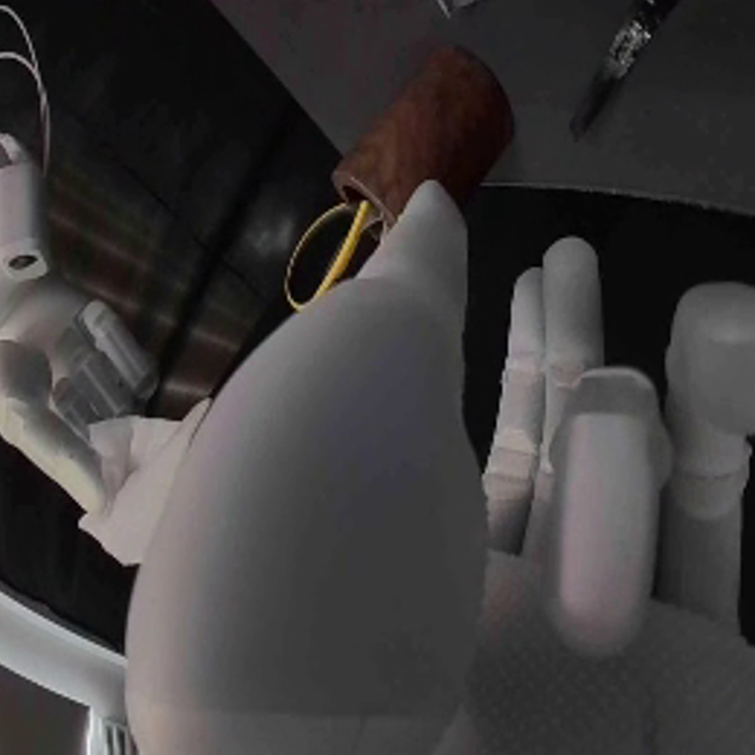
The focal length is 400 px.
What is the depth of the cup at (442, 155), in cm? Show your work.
Real span: about 8.1 cm
Opposite edges: (387, 109), (479, 185)
Apparent span = sqrt((479 - 387)^2 + (185 - 109)^2) = 119 px
Distance = focal length * real span / apparent span = 400 * 8.1 / 119 = 27.2 cm
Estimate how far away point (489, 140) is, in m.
0.28
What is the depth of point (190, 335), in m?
1.07
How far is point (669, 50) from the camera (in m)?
0.16
